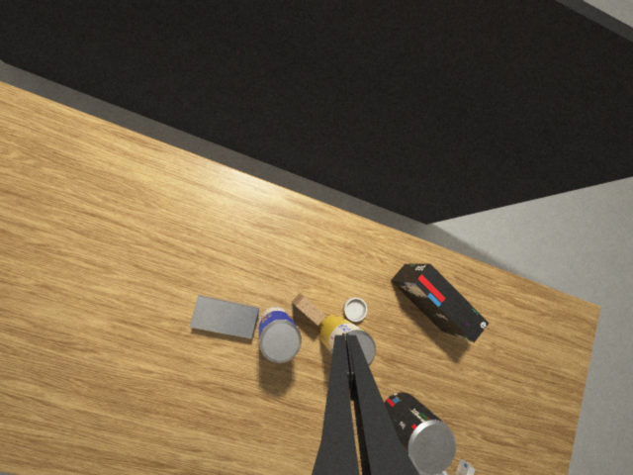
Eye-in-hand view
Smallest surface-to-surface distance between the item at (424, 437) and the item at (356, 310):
14 cm
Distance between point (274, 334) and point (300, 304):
9 cm
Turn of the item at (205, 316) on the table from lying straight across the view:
13 degrees
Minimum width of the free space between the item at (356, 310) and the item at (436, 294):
6 cm
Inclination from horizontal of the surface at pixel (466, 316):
0 degrees
